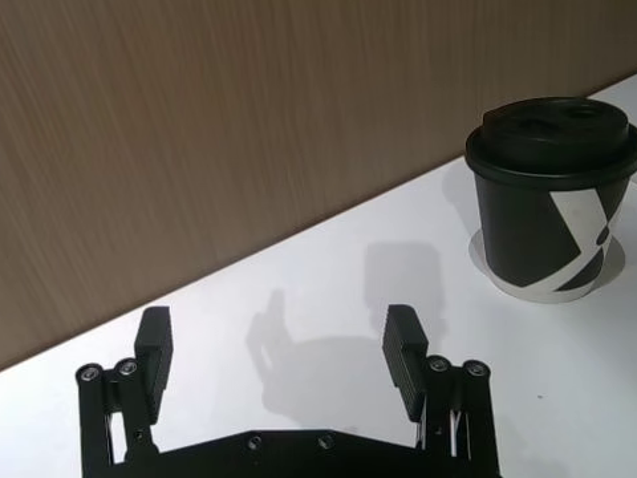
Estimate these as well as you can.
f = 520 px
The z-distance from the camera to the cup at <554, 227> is 28.1 centimeters.
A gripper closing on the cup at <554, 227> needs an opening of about 8.3 centimeters.
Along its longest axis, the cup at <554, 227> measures 12.3 centimeters.
